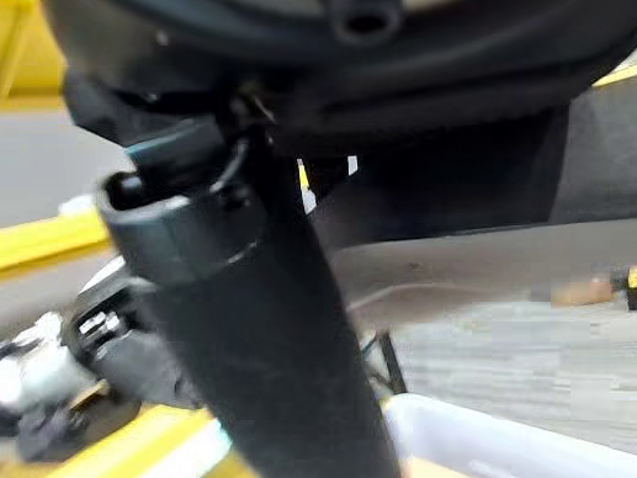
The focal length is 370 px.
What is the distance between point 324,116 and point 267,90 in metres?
0.01

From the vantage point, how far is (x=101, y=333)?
0.836 ft

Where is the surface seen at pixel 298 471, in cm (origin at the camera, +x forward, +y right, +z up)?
(9.6, -0.5, -6.2)

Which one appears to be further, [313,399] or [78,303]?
[78,303]

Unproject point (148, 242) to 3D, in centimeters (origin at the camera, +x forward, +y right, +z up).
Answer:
(7.0, -3.1, -0.1)

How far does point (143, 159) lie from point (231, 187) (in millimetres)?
18

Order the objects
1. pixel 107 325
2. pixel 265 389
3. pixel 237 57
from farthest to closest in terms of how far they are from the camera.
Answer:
pixel 107 325, pixel 265 389, pixel 237 57

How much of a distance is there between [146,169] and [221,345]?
0.04 metres

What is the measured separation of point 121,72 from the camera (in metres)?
0.06

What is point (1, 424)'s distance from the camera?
0.26 metres

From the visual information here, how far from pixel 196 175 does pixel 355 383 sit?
0.198 ft

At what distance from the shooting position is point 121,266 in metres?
0.27

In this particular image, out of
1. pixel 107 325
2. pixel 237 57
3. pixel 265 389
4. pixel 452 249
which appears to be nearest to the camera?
pixel 237 57

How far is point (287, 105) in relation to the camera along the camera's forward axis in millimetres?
66

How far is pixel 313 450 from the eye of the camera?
9.3cm

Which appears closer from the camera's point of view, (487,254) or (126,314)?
(487,254)

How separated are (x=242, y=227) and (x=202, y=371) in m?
0.04

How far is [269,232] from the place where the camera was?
0.07 meters

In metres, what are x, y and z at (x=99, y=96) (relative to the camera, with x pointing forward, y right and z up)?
(0.069, -0.039, 0.025)

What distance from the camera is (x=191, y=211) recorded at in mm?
67

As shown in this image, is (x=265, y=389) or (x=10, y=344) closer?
(x=265, y=389)

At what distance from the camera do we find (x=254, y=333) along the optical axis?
0.254 ft

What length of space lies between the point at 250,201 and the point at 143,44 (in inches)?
1.13
